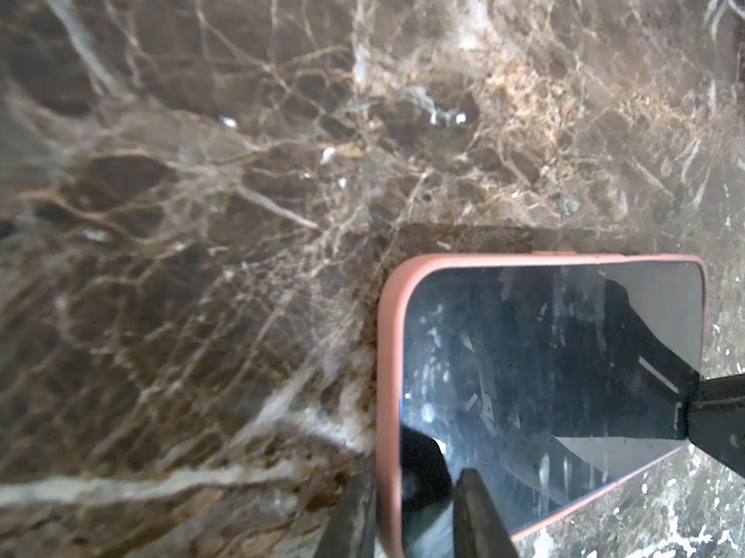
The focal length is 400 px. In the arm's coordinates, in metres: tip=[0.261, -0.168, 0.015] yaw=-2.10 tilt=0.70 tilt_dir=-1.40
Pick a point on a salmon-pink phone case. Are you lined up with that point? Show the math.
Salmon-pink phone case: at (386, 373)
Where the gripper would land if lowered straight down: (409, 499)
Gap right in the image ≈ -0.005 m
Gap up in the image ≈ 0.028 m
Image right, in the arm's axes = (cos(yaw), sin(yaw)) = (cos(-2.10), sin(-2.10)) = (-0.505, -0.863)
Image up, in the arm's axes = (-sin(yaw), cos(yaw)) = (0.863, -0.505)
Move = gap right × image right + gap up × image up = -0.005 × (-0.505, -0.863) + 0.028 × (0.863, -0.505) = (0.027, -0.010) m
New position = tip + move = (0.261, -0.168) + (0.027, -0.010) = (0.288, -0.178) m
Distance to move = √(0.027² + (-0.010)²) = 0.029 m
Lined up (within 0.02 m)? 0.029 ≥ 0.02, so no
